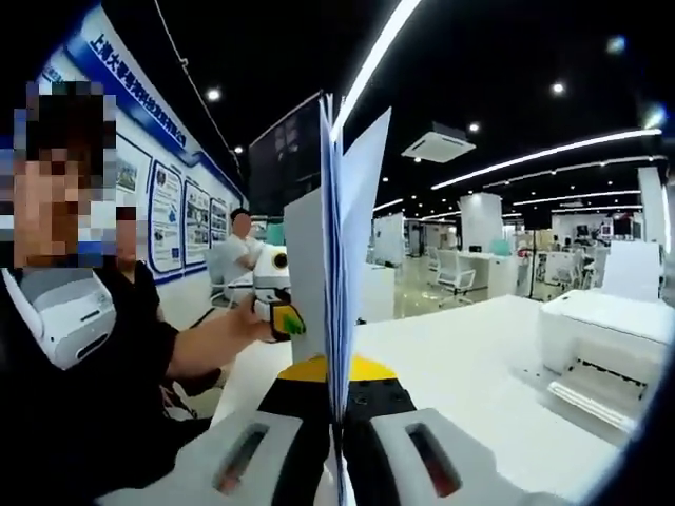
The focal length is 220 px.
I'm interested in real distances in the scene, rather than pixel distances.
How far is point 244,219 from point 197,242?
49.08 inches

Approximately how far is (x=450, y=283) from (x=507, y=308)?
8.418 feet

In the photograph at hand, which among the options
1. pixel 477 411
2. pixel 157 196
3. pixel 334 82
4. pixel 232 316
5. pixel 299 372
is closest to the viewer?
pixel 299 372

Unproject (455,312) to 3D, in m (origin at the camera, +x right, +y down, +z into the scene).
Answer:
(0.456, 0.216, 0.748)

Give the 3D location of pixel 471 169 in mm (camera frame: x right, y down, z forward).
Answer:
(2891, -1863, 3839)

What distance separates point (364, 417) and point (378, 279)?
2.128m

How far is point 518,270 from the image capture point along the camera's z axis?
108.50 inches

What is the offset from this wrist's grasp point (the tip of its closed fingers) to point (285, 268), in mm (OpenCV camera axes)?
(-85, -38, 185)

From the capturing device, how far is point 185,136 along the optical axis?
2.001 meters

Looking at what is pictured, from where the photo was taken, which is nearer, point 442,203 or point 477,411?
point 477,411

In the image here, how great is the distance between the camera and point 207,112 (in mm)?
2150

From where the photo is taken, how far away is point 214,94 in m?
1.672

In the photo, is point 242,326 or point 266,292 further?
point 242,326

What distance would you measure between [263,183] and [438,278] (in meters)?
3.193

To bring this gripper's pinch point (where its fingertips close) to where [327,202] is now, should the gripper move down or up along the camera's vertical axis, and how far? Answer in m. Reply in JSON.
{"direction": "up", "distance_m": 0.073}

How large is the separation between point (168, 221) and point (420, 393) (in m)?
2.556

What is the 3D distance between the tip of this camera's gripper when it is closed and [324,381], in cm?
4.7

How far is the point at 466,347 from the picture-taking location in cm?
47.2

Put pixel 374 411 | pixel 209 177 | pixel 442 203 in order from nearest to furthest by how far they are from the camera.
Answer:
pixel 374 411 → pixel 209 177 → pixel 442 203

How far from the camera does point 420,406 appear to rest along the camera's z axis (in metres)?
0.296

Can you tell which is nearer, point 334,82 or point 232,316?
point 232,316

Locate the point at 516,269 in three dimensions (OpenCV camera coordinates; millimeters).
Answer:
(2886, 208, 2704)

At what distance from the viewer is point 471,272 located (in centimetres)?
285.1

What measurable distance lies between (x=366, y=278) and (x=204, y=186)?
2.768 metres

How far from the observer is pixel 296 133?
796 mm

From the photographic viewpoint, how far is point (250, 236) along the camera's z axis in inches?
84.96

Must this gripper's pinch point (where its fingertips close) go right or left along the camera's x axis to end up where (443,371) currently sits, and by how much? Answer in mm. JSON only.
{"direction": "right", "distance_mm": 219}
